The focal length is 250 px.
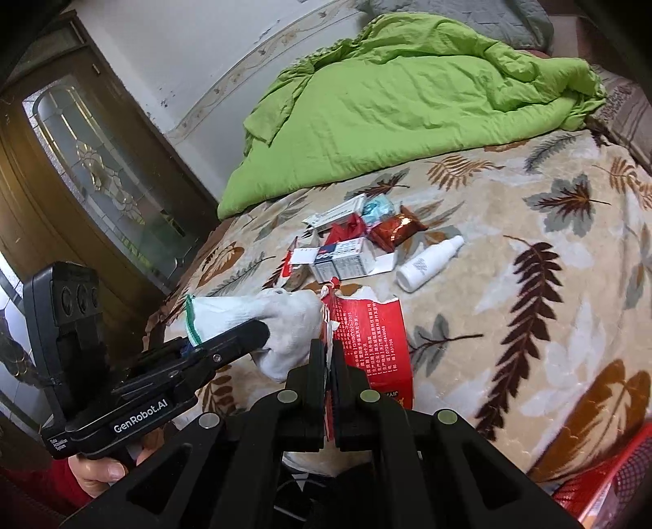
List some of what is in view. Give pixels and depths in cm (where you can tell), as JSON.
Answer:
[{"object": "wooden glass door", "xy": [90, 175]}, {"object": "glove", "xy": [265, 318], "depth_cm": 16.0}, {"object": "small white bottle", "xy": [428, 265], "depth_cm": 25.0}, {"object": "torn red packet", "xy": [373, 338], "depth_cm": 13.2}]

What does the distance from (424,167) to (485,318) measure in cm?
37.8

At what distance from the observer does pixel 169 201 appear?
1.026 m

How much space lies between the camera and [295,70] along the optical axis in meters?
0.582

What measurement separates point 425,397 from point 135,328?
3.548 ft

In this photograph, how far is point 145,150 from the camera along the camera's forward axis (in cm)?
88.7

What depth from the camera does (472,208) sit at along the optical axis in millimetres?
284

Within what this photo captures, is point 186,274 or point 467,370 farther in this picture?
point 186,274

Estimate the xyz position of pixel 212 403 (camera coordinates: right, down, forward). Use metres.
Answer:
(-0.153, 0.172, 0.300)

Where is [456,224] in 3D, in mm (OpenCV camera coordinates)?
(180, -76, 293)

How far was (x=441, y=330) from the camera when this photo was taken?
0.686 ft

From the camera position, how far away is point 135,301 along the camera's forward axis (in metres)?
0.842

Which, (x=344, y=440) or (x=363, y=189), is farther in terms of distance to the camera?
(x=363, y=189)

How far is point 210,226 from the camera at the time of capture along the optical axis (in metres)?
1.206

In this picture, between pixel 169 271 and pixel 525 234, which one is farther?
pixel 169 271

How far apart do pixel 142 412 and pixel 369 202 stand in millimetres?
407

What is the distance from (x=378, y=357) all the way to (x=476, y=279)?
0.162 meters

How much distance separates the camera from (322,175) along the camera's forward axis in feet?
1.998
